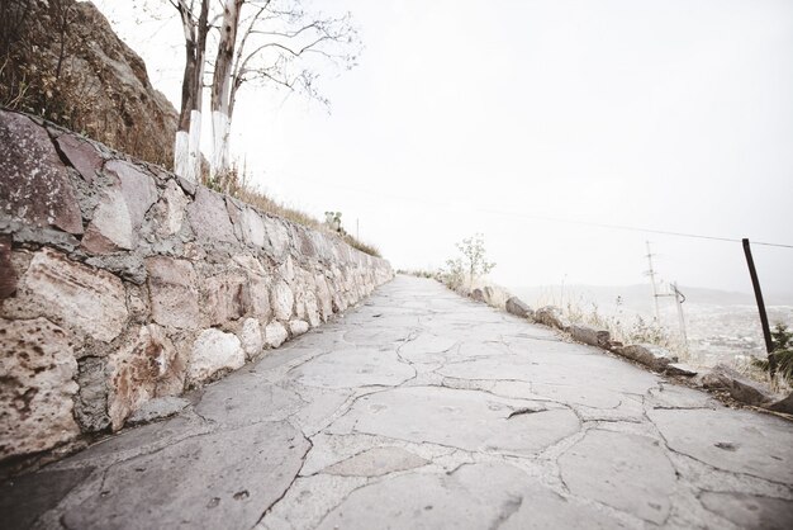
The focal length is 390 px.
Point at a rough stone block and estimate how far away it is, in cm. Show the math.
Pixel: (71, 296)
Endpoints: (20, 279), (127, 315)
Size in the image = sqrt((127 - 20)^2 + (315 - 279)^2) = 113 px
Physical size ≈ 36.0 cm
Depth = focal length * physical size / size in the image = 390 * 36.0 / 113 = 124.2 cm
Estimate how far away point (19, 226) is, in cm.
115.8
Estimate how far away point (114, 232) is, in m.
1.40
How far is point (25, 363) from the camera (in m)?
1.13
